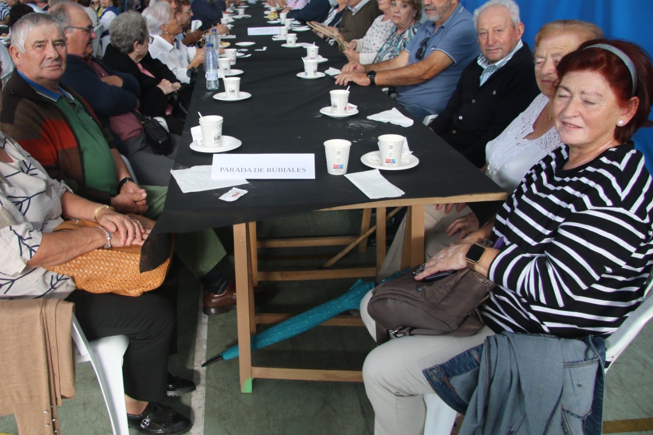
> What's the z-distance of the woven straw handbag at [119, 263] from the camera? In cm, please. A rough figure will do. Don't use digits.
One hundred sixty centimetres
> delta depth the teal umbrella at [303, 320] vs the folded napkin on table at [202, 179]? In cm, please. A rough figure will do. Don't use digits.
Thirty-nine centimetres
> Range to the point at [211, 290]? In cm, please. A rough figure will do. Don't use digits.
Two hundred twenty-nine centimetres
